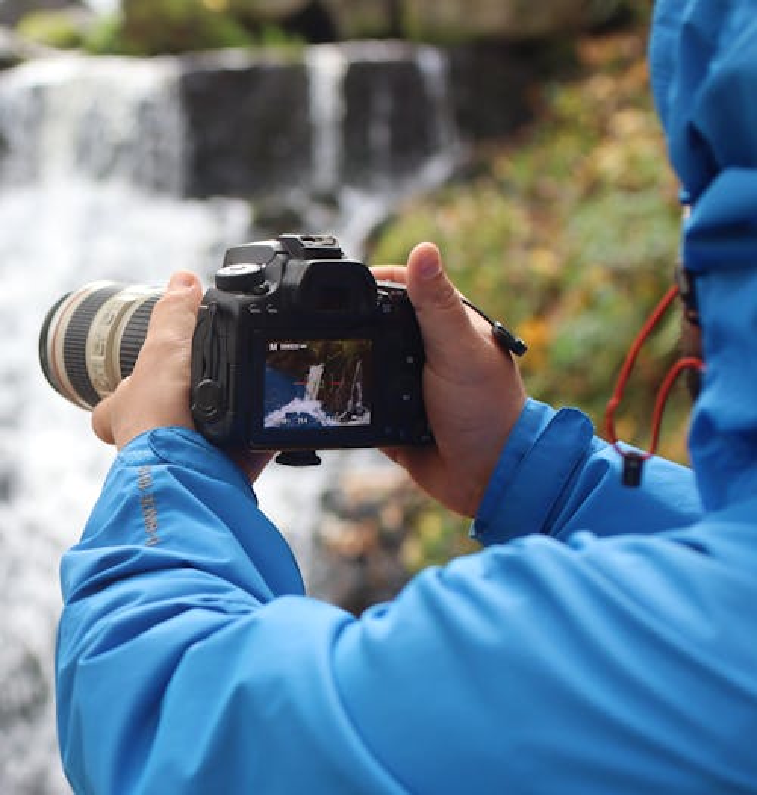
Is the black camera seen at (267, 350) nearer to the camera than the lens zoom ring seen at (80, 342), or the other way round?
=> the black camera
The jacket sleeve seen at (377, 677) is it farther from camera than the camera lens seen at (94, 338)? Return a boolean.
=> false
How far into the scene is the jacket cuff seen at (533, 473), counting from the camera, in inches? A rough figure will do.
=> 45 inches
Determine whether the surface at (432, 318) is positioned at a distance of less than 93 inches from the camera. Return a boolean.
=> true
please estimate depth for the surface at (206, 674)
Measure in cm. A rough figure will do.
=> 92 centimetres
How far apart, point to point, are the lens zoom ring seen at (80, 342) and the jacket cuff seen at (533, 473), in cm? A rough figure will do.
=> 32 centimetres
